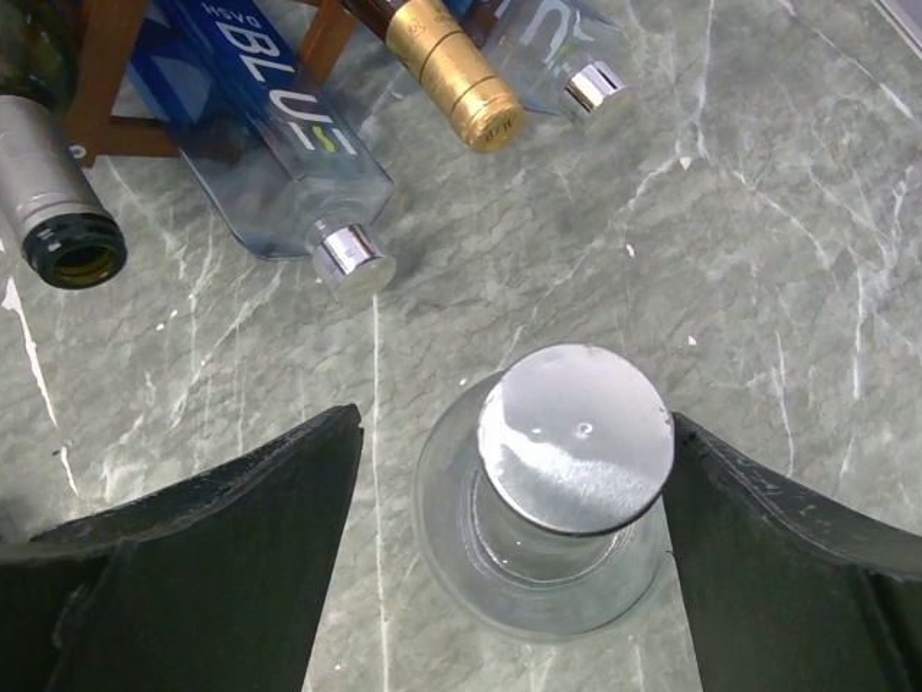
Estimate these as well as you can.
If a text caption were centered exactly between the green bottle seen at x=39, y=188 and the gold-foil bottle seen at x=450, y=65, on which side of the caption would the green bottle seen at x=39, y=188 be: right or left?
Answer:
left
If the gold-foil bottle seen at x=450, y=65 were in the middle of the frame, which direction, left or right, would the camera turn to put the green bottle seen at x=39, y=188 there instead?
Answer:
left
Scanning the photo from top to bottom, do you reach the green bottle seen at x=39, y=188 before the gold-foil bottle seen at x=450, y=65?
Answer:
no
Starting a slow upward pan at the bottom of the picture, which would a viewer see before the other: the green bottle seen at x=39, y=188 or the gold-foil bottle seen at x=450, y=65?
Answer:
the green bottle
